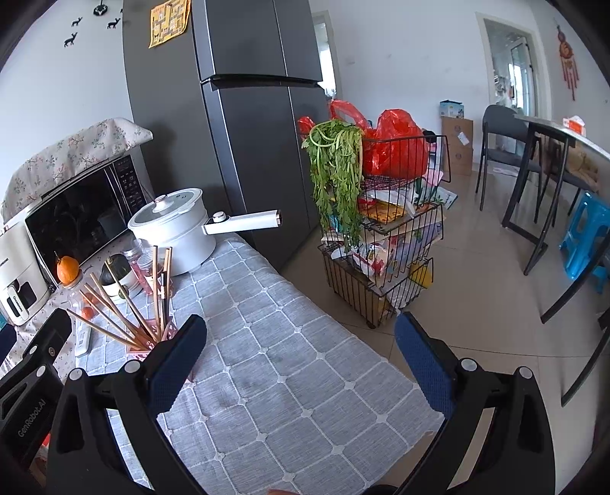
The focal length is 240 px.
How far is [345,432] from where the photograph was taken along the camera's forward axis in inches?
9.16

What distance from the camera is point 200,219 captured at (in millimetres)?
578

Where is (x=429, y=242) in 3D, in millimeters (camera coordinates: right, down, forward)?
(371, -26, 609)

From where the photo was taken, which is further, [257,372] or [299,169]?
[299,169]

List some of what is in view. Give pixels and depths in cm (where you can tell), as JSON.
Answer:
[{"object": "fridge", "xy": [244, 126], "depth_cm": 66.5}, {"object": "wire rack", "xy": [385, 236]}, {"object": "holder", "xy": [153, 345]}]

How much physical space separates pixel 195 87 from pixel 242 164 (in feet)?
1.03

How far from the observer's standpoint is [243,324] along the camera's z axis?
430mm

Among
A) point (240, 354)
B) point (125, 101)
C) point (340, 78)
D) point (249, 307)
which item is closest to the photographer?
point (240, 354)

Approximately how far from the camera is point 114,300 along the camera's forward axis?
485 millimetres

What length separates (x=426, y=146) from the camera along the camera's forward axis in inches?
16.80

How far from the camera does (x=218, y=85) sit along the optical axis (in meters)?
0.54

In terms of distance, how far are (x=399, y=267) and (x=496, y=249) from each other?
0.87 metres

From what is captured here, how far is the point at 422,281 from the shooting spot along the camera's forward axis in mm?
711

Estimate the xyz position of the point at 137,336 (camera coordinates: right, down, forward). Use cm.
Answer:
(-26.9, 13.9, 30.0)

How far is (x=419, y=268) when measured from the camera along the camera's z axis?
63.3cm

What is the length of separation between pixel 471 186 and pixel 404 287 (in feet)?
5.72

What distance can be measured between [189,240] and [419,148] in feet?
1.93

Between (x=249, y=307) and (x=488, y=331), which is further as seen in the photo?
(x=488, y=331)
